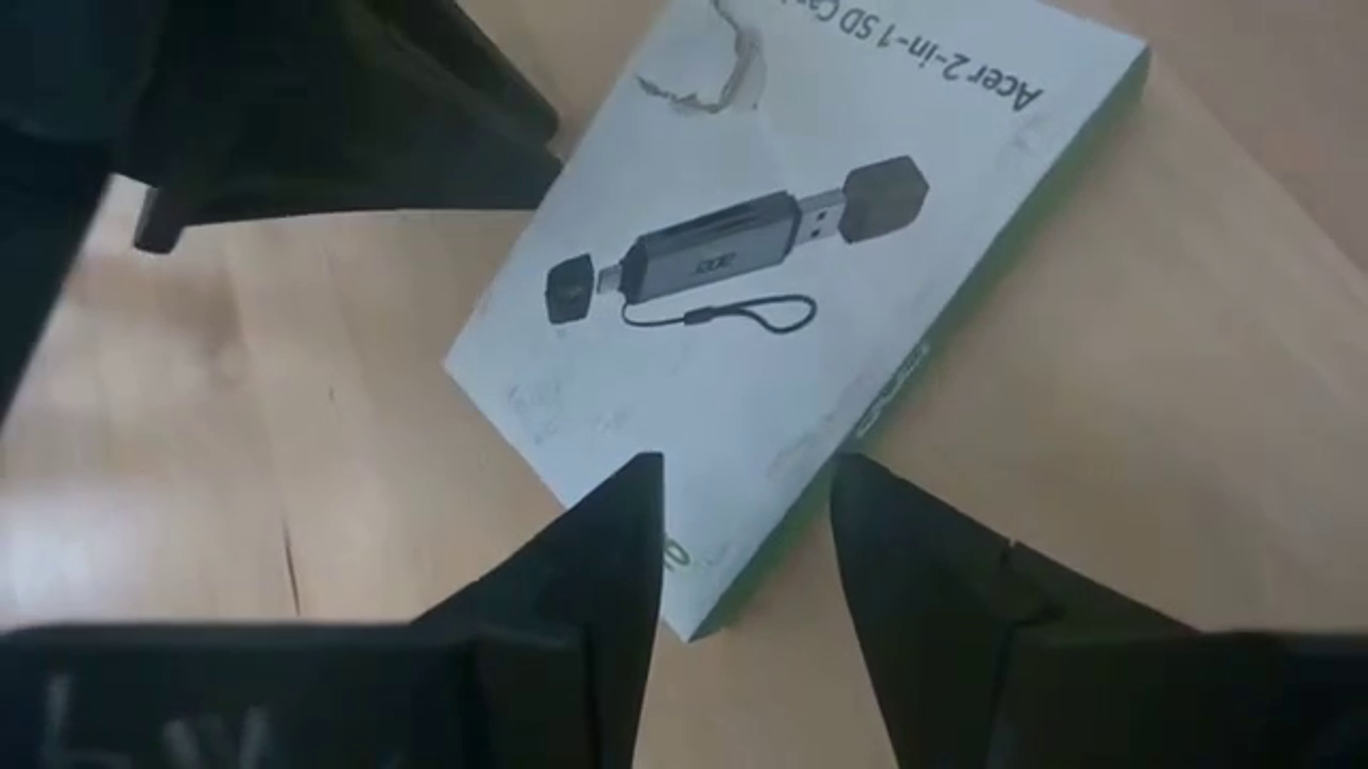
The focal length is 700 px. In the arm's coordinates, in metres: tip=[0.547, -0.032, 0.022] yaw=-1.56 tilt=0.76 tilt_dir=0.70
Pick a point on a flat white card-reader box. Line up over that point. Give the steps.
Flat white card-reader box: at (791, 276)
Going straight down, the gripper lands at: (791, 507)
Gap right in the picture: about 0.002 m
Gap up in the picture: about 0.042 m
Picture right, in the arm's axes = (cos(yaw), sin(yaw)) = (cos(-1.56), sin(-1.56)) = (0.011, -1.000)
Picture up, in the arm's axes = (-sin(yaw), cos(yaw)) = (1.000, 0.011)
Move = gap right * picture right + gap up * picture up = 0.002 * (0.011, -1.000) + 0.042 * (1.000, 0.011) = (0.042, -0.002) m
New position = tip + move = (0.547, -0.032) + (0.042, -0.002) = (0.589, -0.034) m
Distance to move = sqrt(0.042^2 + (-0.002)^2) = 0.042 m
Already lined up (within 0.02 m)? 0.042 >= 0.02, so no
